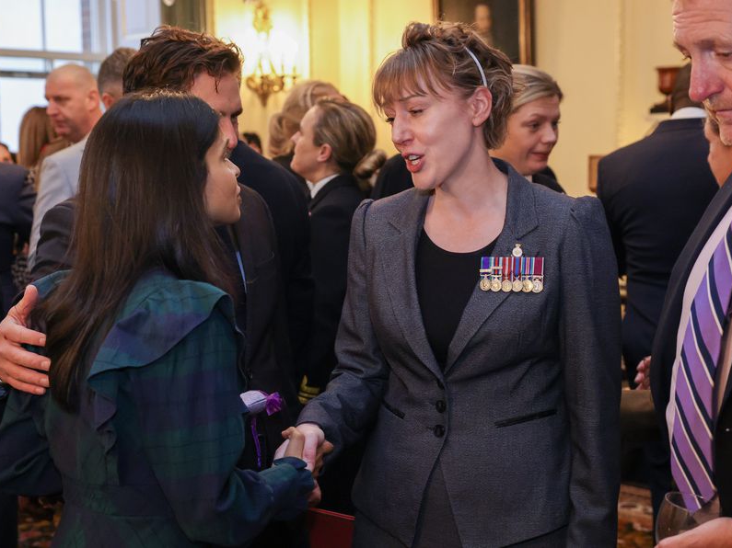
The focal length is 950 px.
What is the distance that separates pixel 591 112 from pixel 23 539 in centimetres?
573

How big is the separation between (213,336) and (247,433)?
28.7 inches

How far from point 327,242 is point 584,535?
200cm

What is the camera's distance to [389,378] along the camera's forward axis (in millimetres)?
2246

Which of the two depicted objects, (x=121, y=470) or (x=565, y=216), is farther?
(x=565, y=216)

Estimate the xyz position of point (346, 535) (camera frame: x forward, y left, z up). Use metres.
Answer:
(2.28, 0.05, -0.63)

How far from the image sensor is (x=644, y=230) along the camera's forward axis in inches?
142

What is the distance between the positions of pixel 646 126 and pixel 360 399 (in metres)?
6.50

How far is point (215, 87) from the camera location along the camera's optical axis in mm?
2609

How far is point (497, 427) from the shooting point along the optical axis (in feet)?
6.70

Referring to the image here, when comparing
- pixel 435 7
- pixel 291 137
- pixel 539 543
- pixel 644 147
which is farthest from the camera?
pixel 435 7

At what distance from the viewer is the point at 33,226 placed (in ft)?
12.9

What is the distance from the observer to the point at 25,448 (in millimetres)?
1858

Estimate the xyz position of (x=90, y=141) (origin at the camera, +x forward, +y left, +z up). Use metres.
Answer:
(1.79, 0.52, 0.25)

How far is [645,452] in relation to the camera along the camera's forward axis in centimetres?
307

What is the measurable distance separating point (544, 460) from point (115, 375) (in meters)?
0.94

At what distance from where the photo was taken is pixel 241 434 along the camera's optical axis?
67.1 inches

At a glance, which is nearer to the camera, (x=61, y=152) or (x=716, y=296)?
(x=716, y=296)

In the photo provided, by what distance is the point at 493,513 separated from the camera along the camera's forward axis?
2034 mm

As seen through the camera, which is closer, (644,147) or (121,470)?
(121,470)

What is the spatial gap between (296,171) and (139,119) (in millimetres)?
2661

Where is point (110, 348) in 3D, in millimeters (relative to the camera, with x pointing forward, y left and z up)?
(1619, 433, -127)

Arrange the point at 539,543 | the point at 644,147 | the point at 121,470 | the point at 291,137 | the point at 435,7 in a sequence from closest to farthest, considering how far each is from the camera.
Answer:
the point at 121,470
the point at 539,543
the point at 644,147
the point at 291,137
the point at 435,7
